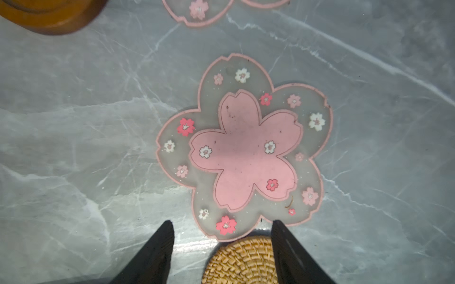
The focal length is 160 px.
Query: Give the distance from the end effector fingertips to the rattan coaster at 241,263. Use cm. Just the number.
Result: 8.0
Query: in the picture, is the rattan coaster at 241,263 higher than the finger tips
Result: No
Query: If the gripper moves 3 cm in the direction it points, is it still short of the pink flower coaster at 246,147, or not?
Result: Yes
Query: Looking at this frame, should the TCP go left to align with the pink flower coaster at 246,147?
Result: No
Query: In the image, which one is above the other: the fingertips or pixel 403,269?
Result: The fingertips
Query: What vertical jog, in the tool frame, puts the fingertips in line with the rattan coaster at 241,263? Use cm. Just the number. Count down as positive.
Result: 7.5
